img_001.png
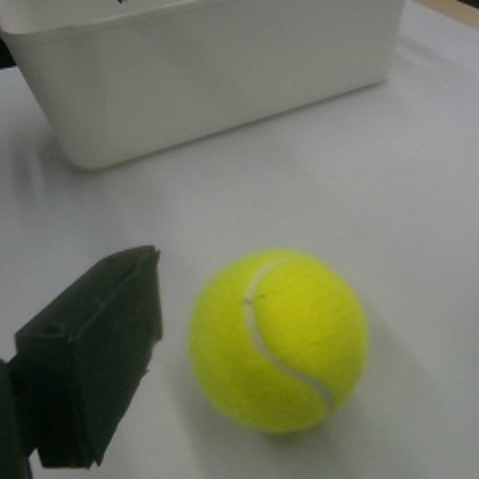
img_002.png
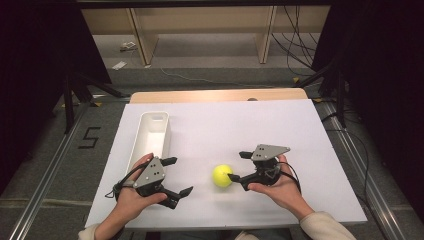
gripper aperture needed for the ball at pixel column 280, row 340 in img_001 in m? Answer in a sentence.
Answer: Side to side, the width of the ball at pixel column 280, row 340 in img_001 is about 0.062 m.
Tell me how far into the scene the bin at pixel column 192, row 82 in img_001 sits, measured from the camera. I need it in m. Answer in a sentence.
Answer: The bin at pixel column 192, row 82 in img_001 has a depth from the camera of 0.279 m.
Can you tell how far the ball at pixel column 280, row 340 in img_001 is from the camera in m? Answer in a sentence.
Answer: The camera is separated from the ball at pixel column 280, row 340 in img_001 by 0.132 m.
